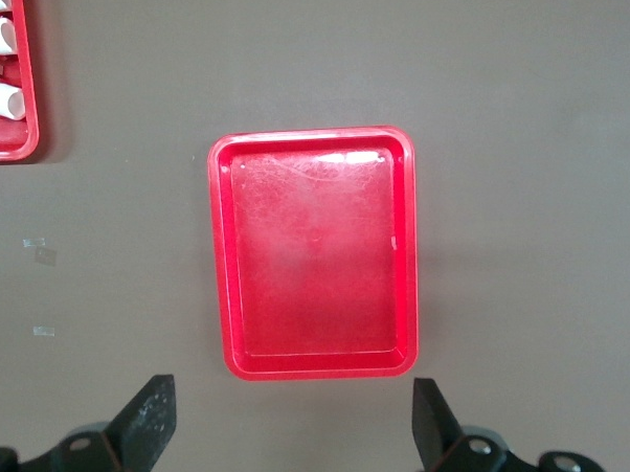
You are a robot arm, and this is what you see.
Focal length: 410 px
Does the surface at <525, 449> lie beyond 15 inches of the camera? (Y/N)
Y
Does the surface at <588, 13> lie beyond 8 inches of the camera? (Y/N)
Y
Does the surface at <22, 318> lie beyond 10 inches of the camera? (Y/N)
Y
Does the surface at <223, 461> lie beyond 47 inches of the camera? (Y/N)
N
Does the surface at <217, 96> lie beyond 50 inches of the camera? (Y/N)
N
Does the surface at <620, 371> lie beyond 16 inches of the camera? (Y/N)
Y
